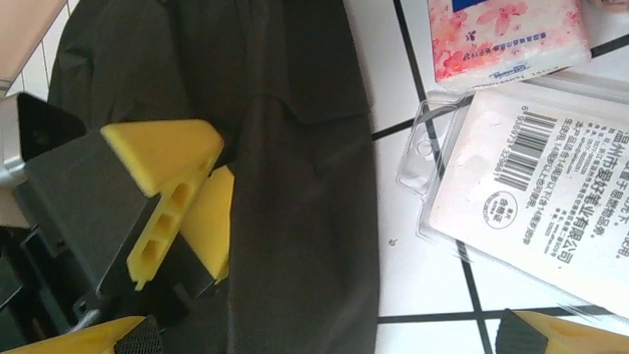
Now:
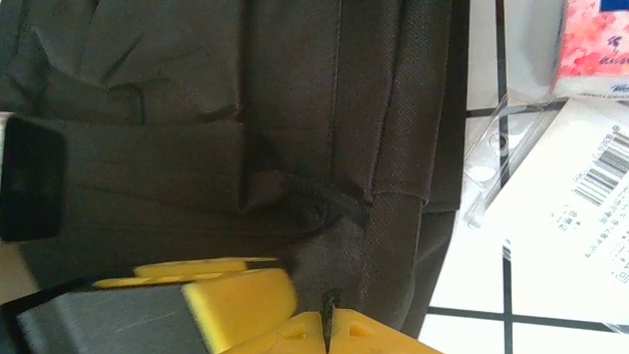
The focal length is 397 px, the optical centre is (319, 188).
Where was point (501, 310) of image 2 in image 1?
[471, 309]
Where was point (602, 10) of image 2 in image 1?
[455, 10]
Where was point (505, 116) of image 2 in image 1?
[429, 121]
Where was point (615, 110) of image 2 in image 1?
[521, 90]
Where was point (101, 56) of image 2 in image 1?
hidden
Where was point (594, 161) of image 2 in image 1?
[511, 146]
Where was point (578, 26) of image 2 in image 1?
[439, 31]
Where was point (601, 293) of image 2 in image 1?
[551, 276]
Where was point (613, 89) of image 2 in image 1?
[493, 77]
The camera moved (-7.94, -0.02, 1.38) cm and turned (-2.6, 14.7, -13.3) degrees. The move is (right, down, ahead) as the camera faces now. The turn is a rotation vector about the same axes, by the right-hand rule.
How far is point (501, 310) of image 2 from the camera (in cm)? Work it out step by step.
Same point in image 1: (471, 309)
Lens distortion: small
Without the rotation = (471, 309) rotated by (2.6, -14.7, 13.3) degrees = (335, 302)
Disparity in x = 335 − 501 = -166 px
Pixels from centre = 335 − 319 = 16 px
Depth = (focal length × move right − pixels from centre × move ahead) / disparity = (397 × (-7.94) − 16 × 1.38) / (-166) = (-3152.18 − 22.08) / (-166) = -3174.26 / (-166) = 19.1 cm
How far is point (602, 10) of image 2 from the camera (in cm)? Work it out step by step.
Same point in image 1: (455, 10)
Lens distortion: small
Without the rotation = (455, 10) rotated by (2.6, -14.7, 13.3) degrees = (387, 24)
Disparity in x = 387 − 602 = -215 px
Pixels from centre = 387 − 319 = 68 px
Depth = (focal length × move right − pixels from centre × move ahead) / disparity = (397 × (-7.94) − 68 × 1.38) / (-215) = (-3152.18 − 93.84) / (-215) = -3246.02 / (-215) = 15.1 cm
